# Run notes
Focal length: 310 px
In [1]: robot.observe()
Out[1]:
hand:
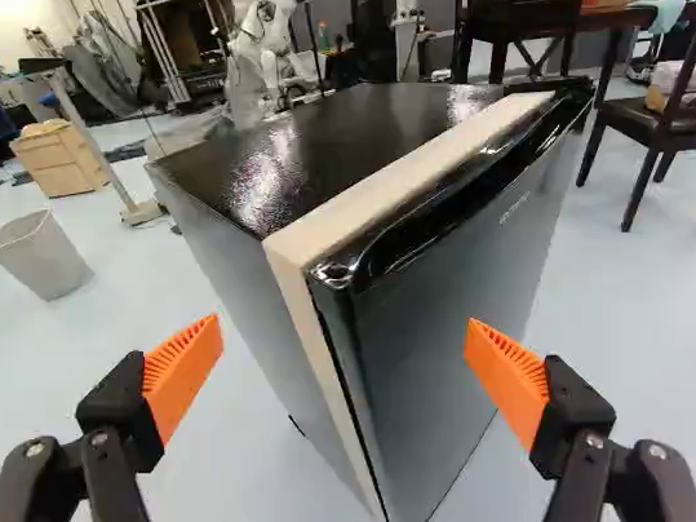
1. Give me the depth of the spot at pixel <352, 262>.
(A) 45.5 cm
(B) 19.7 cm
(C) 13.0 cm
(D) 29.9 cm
B
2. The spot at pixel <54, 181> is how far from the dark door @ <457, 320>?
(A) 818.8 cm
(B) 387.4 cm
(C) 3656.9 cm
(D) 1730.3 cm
B
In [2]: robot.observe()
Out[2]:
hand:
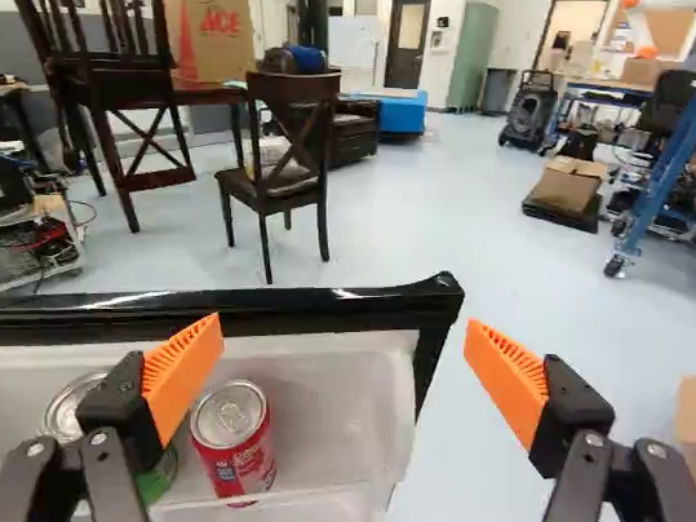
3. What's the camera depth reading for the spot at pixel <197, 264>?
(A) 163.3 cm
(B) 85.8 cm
A
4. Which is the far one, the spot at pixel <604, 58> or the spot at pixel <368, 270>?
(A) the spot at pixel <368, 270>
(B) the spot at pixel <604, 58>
B
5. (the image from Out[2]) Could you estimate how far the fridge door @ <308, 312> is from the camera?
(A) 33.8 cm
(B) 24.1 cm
B
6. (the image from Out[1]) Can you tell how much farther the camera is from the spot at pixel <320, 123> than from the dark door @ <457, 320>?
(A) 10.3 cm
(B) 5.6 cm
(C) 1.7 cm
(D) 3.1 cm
A
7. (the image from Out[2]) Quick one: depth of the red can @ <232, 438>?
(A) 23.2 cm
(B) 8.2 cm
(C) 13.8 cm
A
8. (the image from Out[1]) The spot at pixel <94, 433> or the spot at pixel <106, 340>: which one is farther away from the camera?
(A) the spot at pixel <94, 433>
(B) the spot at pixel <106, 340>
B
